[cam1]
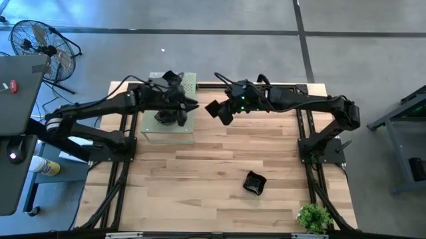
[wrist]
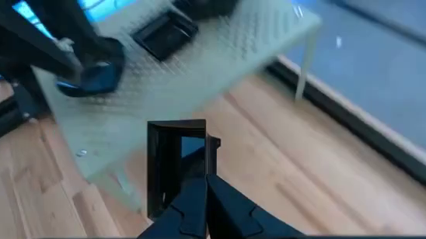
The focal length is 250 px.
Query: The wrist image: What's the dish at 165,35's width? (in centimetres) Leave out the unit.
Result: 6.5
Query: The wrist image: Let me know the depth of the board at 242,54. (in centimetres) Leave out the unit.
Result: 28.5
